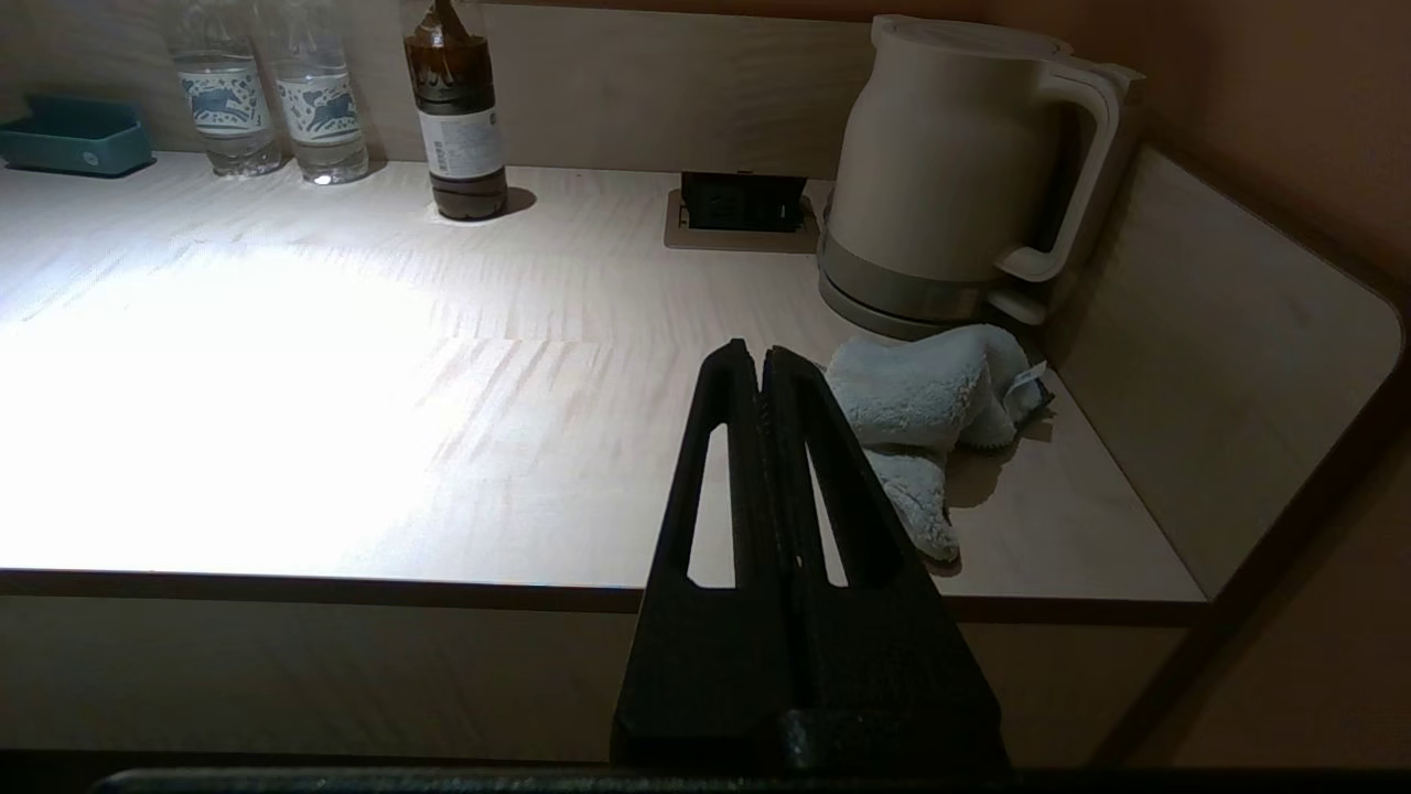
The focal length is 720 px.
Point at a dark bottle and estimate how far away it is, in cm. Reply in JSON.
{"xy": [448, 51], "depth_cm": 55.0}
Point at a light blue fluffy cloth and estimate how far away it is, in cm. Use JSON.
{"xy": [938, 393], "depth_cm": 35.3}
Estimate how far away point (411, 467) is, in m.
0.383
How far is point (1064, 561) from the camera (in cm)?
35.3
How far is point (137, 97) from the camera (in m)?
0.689
